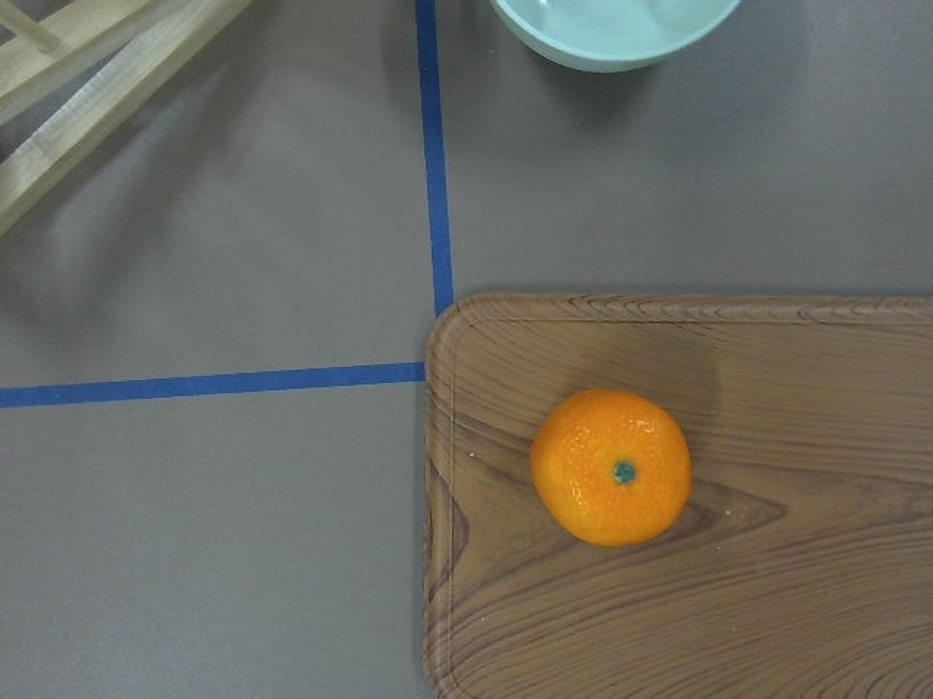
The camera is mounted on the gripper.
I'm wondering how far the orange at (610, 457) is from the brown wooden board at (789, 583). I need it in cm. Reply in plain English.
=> Straight line: 13.2 cm.
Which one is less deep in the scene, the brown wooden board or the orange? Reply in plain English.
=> The orange is in front.
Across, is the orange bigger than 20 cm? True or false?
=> False
